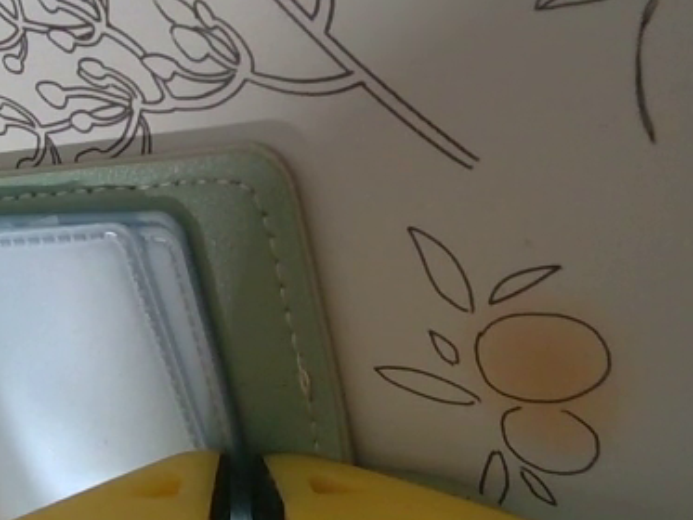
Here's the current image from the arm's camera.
Would the gripper miss the card holder at column 54, row 333 by more than 2 inches if it went straight ahead?
1. No
2. Yes
Answer:
1
Quick check: if the gripper pushes 0.8 inches straight ahead, do the fingertips go beyond the card holder at column 54, row 333?
1. No
2. Yes
Answer:
2
